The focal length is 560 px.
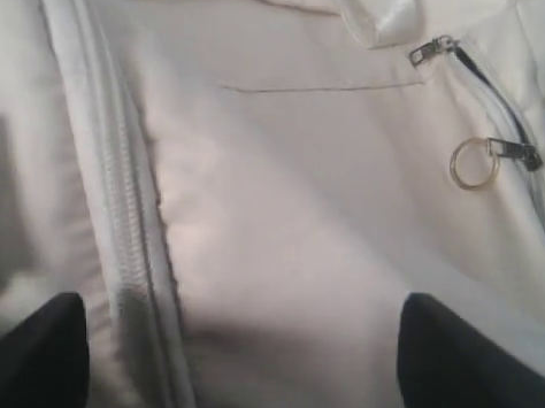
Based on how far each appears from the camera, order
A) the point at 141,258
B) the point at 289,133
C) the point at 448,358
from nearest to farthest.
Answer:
the point at 448,358, the point at 141,258, the point at 289,133

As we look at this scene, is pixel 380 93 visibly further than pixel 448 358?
Yes

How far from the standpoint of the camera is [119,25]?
0.149 m

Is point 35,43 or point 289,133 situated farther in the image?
point 289,133

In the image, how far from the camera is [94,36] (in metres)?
0.139

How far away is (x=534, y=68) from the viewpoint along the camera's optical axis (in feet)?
1.127

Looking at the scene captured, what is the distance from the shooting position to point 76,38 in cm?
13.5

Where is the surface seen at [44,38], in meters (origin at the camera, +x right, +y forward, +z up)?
(-0.055, 0.132, 0.040)

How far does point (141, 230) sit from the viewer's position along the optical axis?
0.432ft

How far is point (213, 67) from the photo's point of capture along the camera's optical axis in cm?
29.7

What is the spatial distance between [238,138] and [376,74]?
24.8 centimetres

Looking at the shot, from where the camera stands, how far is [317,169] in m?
0.302

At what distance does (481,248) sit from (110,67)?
0.847ft

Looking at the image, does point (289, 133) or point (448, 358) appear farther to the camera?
point (289, 133)

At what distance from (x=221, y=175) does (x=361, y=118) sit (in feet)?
0.711

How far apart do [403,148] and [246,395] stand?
0.244 m

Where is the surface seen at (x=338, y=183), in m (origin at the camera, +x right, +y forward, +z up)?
(0.035, 0.304, 0.011)

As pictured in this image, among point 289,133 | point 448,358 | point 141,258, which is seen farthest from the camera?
point 289,133

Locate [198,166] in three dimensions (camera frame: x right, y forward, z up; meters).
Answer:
(-0.018, 0.138, 0.009)

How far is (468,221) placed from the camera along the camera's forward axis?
1.114ft

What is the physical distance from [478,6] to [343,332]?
0.299 metres

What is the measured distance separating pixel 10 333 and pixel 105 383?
0.114ft

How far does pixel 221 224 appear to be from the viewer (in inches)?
5.31
